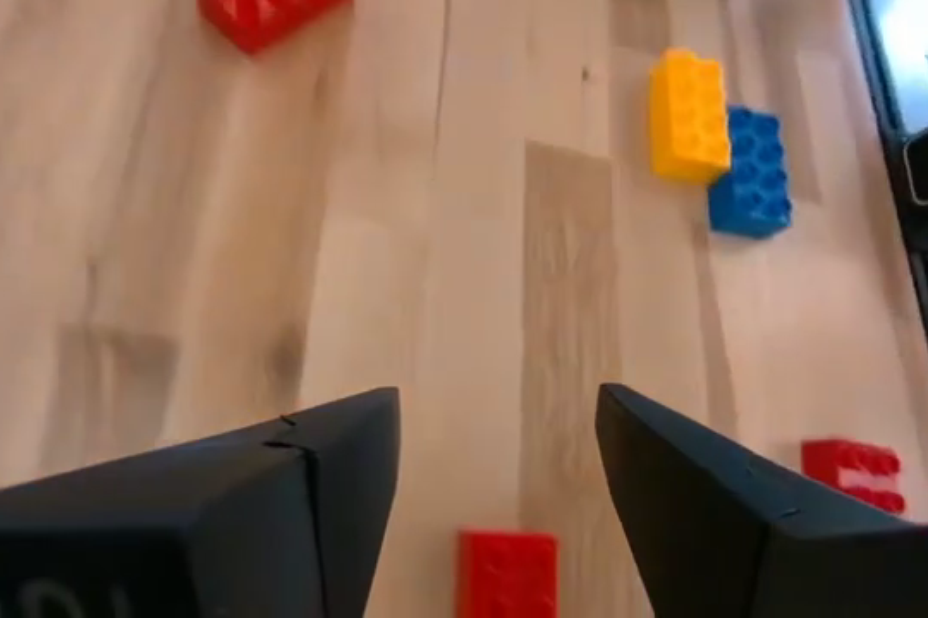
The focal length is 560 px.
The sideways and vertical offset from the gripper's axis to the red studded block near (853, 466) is 16.2 centimeters to the right and 8.6 centimeters down.
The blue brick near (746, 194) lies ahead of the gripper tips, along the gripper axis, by 17.6 centimeters.
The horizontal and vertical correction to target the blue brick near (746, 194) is 13.3 centimeters to the right and 1.8 centimeters up.
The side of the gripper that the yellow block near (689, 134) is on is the right.
